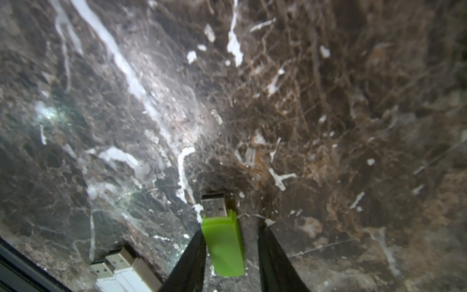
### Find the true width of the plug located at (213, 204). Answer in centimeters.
About 1.2 cm.

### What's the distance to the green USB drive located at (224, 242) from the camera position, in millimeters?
About 86 mm.

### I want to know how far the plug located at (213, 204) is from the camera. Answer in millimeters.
About 81 mm.

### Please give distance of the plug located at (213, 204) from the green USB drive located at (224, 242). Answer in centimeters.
About 2.2 cm.

